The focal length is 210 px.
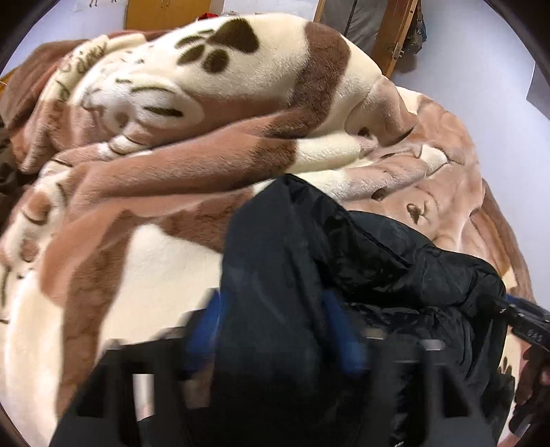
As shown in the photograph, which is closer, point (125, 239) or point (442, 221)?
point (125, 239)

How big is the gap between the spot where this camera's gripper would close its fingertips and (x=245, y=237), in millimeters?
41

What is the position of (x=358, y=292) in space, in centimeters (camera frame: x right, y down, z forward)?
(6.1, 4.0, 13.7)

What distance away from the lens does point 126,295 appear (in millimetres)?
155

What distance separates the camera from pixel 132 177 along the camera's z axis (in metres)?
0.210

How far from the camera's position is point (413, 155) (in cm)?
29.2

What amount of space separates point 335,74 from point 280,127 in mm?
119

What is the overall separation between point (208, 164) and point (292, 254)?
7.07 inches

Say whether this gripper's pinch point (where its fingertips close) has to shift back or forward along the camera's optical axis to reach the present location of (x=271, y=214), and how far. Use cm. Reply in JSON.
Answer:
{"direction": "back", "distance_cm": 1.9}

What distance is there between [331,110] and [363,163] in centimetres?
9.4

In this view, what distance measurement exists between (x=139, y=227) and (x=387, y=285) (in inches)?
9.16

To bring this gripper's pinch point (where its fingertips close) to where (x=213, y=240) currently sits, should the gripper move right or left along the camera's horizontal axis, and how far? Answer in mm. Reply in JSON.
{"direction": "left", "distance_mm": 57}

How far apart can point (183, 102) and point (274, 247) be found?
240mm

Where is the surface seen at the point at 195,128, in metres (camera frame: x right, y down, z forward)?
(-0.104, -0.146, 0.246)

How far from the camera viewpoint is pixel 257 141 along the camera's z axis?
0.250 metres

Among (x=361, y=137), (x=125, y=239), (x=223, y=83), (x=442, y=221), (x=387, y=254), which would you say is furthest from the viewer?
(x=361, y=137)

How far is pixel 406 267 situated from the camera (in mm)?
145

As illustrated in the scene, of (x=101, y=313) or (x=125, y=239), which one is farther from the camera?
(x=125, y=239)

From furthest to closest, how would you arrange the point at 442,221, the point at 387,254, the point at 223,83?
the point at 442,221 → the point at 223,83 → the point at 387,254

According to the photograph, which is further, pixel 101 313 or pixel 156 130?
pixel 156 130

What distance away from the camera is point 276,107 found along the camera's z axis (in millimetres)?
258

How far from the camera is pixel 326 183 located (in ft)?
0.826

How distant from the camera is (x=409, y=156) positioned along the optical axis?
0.291m

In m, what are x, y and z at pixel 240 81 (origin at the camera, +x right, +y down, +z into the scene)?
(-0.041, -0.200, 0.218)

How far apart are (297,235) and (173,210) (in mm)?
153

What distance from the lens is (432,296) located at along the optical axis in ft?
0.468

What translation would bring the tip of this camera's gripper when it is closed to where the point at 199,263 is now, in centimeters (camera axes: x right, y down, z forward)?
(-6.7, -1.0, 5.7)
